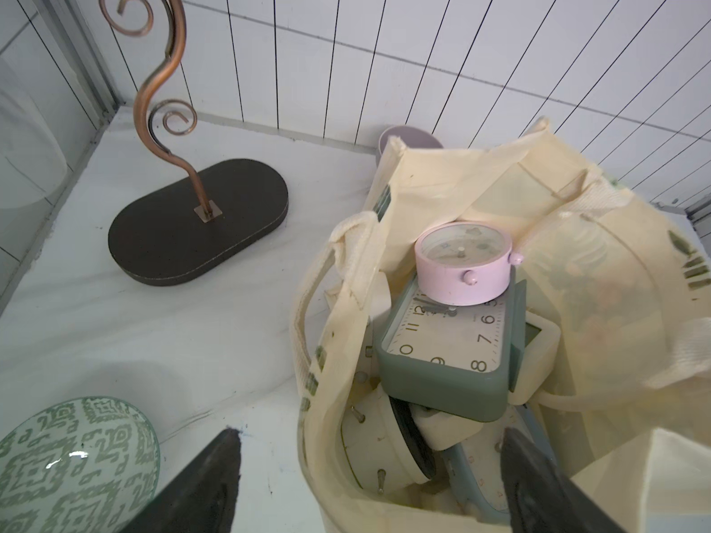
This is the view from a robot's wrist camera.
Question: Suppose a haze effect is added that grows stronger toward the bottom of the picture; which of the green clock @ column 448, row 351 or the pink clock @ column 463, row 255 looks hazier?
(A) the pink clock
(B) the green clock
Answer: B

Question: If the gripper moved sideways into the pink clock @ column 463, row 255, which side of the gripper, left or right, would trail behind the contact, as the camera sees it?
(A) right
(B) left
Answer: B

